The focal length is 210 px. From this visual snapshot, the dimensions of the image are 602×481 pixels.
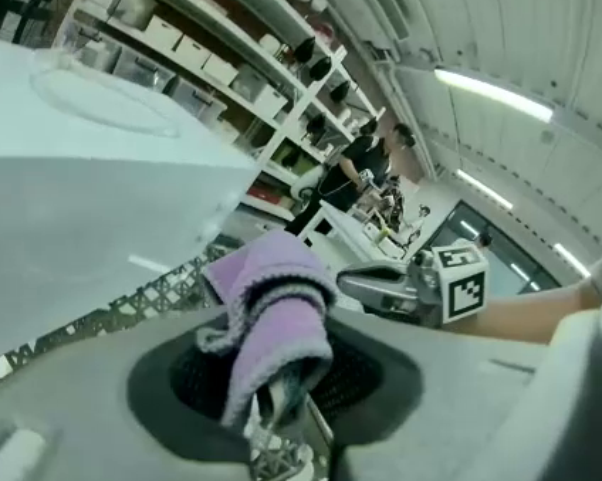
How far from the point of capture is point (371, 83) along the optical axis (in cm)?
263.7

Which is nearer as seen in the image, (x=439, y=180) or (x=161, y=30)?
(x=161, y=30)

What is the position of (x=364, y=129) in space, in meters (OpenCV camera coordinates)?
(0.809, -1.323, 2.376)

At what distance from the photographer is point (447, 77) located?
1.589 metres

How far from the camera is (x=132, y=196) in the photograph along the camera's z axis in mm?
155

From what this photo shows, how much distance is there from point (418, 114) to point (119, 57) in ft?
14.984

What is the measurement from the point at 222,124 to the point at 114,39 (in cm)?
108.6

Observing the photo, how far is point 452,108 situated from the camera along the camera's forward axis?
100.69 inches

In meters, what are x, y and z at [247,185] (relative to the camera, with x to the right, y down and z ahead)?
(-0.103, -0.107, 0.397)

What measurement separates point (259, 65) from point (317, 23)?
71.1 cm

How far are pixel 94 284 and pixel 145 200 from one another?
0.127m

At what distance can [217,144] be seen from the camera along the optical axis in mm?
337

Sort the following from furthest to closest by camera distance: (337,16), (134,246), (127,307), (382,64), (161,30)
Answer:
(382,64)
(337,16)
(161,30)
(127,307)
(134,246)

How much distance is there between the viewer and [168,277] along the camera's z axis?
0.391m

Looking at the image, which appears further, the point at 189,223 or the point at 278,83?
the point at 278,83

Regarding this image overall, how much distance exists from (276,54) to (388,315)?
2095 millimetres

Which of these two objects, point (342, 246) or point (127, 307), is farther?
point (342, 246)

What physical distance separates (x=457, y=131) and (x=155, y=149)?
443.7 centimetres

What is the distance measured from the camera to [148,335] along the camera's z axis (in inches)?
2.54

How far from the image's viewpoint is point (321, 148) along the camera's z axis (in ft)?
8.027

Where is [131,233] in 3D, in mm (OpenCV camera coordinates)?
(-182, -1, 191)

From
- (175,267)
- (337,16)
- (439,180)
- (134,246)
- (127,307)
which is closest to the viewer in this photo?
(134,246)

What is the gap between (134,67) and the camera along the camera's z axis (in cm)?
87.7
